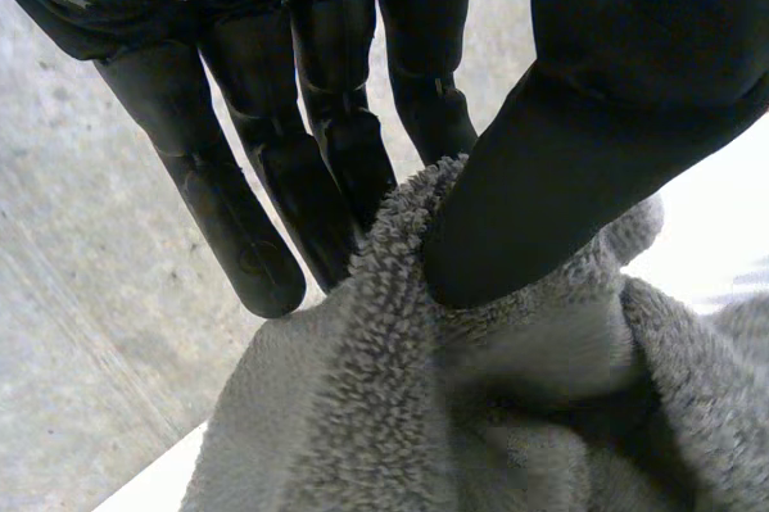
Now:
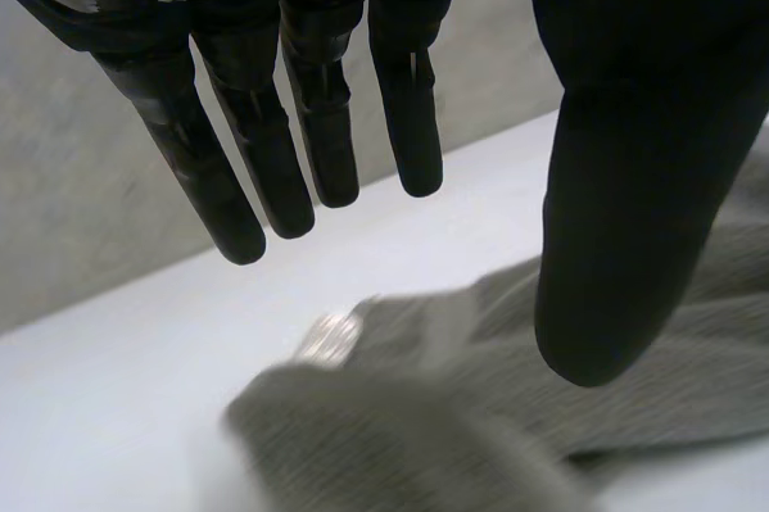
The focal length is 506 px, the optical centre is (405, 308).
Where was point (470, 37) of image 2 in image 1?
hidden
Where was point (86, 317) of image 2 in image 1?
out of view
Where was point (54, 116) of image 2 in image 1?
out of view
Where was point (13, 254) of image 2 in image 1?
out of view
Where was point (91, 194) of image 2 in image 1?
out of view
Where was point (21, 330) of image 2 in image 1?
out of view
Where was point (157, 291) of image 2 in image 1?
out of view
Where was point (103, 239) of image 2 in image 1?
out of view
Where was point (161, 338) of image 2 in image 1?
out of view
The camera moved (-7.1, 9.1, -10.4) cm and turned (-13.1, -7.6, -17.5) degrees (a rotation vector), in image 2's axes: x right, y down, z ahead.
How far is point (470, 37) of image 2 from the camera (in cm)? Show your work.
Match in image 1: hidden, so can't triangulate
Estimated depth ≈ 71.4 cm
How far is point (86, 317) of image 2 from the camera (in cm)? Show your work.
Match in image 1: out of view, so can't triangulate
Estimated depth ≈ 53.8 cm
